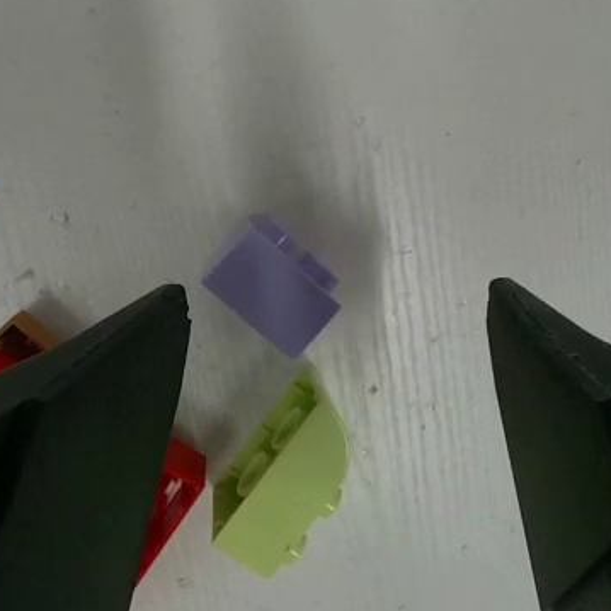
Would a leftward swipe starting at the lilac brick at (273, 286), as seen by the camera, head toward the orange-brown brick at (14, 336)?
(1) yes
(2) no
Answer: (1)
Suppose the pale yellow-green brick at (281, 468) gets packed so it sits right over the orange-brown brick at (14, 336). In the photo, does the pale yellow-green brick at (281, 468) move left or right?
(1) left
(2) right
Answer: (1)
